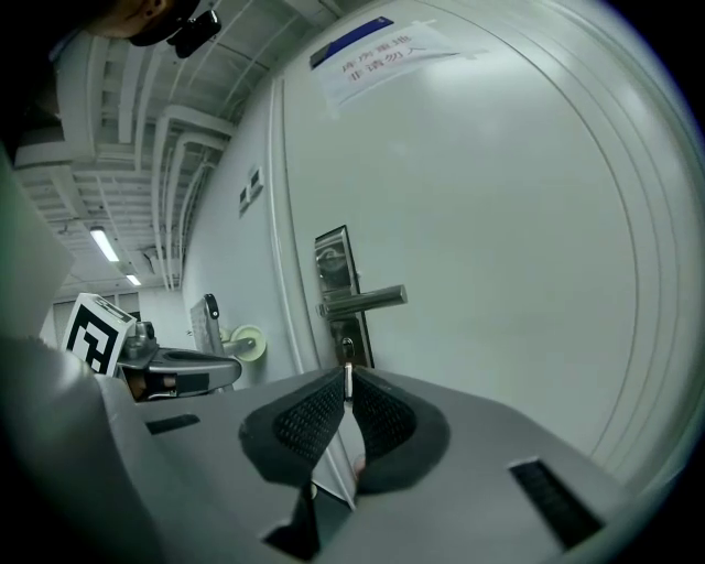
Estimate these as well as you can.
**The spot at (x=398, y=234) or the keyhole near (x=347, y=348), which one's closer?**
the spot at (x=398, y=234)

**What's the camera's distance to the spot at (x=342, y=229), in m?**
0.269 m

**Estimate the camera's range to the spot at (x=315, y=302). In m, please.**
0.321 m

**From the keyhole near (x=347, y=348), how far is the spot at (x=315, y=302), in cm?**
10.9 cm

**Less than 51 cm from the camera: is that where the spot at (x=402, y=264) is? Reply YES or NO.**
YES

